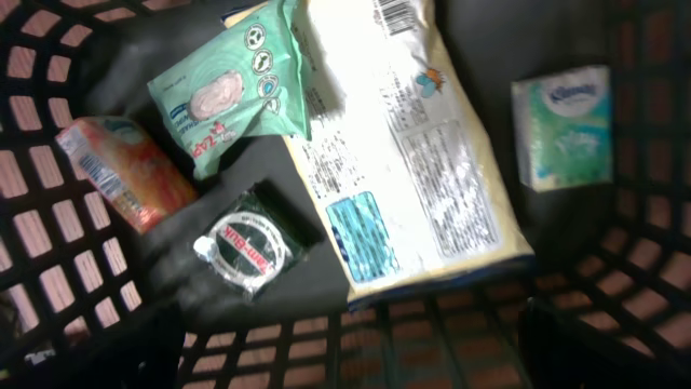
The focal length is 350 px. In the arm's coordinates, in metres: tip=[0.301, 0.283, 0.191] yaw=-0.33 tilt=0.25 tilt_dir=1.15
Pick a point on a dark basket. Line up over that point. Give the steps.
Dark basket: at (433, 340)
Going straight down, the gripper lands at: (341, 203)
Error right in the image ≈ 0.058 m
Error up in the image ≈ -0.082 m
Image right, in the arm's axes = (cos(yaw), sin(yaw)) = (cos(-0.33), sin(-0.33)) = (0.946, -0.324)
Image up, in the arm's axes = (-sin(yaw), cos(yaw)) = (0.324, 0.946)
Move = error right × image right + error up × image up = 0.058 × (0.946, -0.324) + (-0.082) × (0.324, 0.946) = (0.028, -0.096) m
New position = tip + move = (0.301, 0.283) + (0.028, -0.096) = (0.329, 0.187) m
Distance to move = √(0.028² + (-0.096)²) = 0.100 m
Lined up to begin with (within 0.02 m)? 0.100 ≥ 0.02, so no
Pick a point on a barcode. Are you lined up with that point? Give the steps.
Barcode: at (106, 179)
Going straight down, the gripper lands at: (341, 203)
Error right in the image ≈ -0.140 m
Error up in the image ≈ 0.018 m
Image right, in the arm's axes = (cos(yaw), sin(yaw)) = (cos(-0.33), sin(-0.33)) = (0.946, -0.324)
Image up, in the arm's axes = (-sin(yaw), cos(yaw)) = (0.324, 0.946)
Move = error right × image right + error up × image up = -0.140 × (0.946, -0.324) + 0.018 × (0.324, 0.946) = (-0.127, 0.062) m
New position = tip + move = (0.301, 0.283) + (-0.127, 0.062) = (0.174, 0.345) m
Distance to move = √((-0.127)² + 0.062²) = 0.141 m
Lined up (within 0.02 m)? 0.141 ≥ 0.02, so no
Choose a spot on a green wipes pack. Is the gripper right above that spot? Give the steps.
Green wipes pack: at (227, 95)
Going straight down, the gripper lands at: (341, 203)
Error right in the image ≈ -0.066 m
Error up in the image ≈ 0.067 m
Image right, in the arm's axes = (cos(yaw), sin(yaw)) = (cos(-0.33), sin(-0.33)) = (0.946, -0.324)
Image up, in the arm's axes = (-sin(yaw), cos(yaw)) = (0.324, 0.946)
Move = error right × image right + error up × image up = -0.066 × (0.946, -0.324) + 0.067 × (0.324, 0.946) = (-0.041, 0.085) m
New position = tip + move = (0.301, 0.283) + (-0.041, 0.085) = (0.260, 0.368) m
Distance to move = √((-0.041)² + 0.085²) = 0.094 m
Lined up (within 0.02 m)? 0.094 ≥ 0.02, so no
